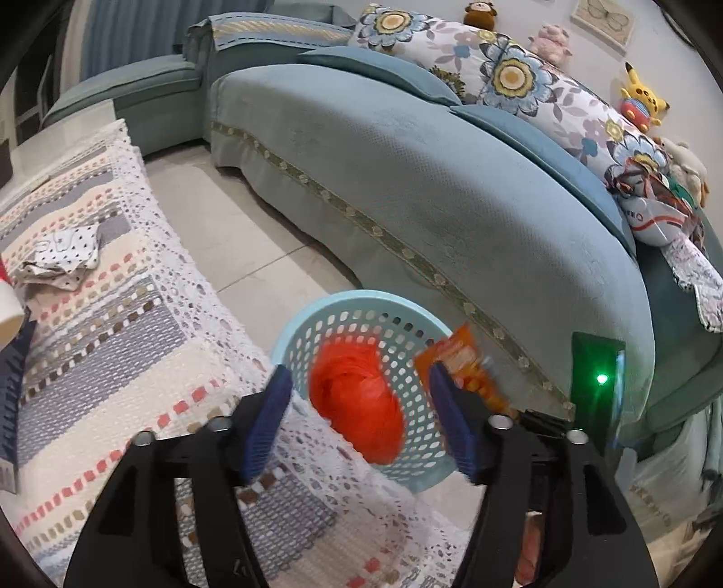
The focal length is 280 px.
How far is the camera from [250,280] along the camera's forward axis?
26.08 inches

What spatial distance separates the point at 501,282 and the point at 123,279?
20.72 inches

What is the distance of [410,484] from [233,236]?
2.464 ft

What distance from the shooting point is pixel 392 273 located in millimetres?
621

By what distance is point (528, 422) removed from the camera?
0.625 ft

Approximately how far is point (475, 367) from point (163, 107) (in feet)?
4.34

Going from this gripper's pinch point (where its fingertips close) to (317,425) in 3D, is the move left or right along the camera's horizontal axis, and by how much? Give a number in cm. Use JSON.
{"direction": "left", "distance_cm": 2.3}

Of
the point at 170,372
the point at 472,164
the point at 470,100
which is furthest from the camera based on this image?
the point at 470,100

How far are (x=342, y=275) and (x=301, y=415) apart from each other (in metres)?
0.64

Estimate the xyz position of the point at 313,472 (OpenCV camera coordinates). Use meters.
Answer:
(-0.023, 0.082, 0.112)

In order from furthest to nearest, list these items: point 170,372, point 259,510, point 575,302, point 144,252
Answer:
1. point 575,302
2. point 144,252
3. point 170,372
4. point 259,510

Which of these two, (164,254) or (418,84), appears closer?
(164,254)

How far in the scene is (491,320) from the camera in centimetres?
51.0

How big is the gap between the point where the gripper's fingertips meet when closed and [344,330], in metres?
0.29

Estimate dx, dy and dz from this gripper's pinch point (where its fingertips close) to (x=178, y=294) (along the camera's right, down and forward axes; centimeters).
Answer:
(-11.3, -3.8, 1.4)

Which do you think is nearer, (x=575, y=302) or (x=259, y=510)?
(x=259, y=510)

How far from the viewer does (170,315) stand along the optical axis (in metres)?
0.13

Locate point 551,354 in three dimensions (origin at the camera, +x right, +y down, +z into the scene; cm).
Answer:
(37.0, 10.8, 44.5)

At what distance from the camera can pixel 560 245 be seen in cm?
37.6

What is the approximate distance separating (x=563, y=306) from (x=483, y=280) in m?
0.16

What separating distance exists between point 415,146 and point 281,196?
1.439ft

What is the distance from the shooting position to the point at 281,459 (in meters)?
0.11

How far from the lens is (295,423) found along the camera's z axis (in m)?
0.13

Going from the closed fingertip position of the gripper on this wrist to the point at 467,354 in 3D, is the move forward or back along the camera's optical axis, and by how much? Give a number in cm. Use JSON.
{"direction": "forward", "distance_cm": 9.5}

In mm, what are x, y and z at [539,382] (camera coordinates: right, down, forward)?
(380, 177, 487)

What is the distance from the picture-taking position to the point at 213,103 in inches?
29.35

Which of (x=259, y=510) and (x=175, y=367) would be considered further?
(x=175, y=367)
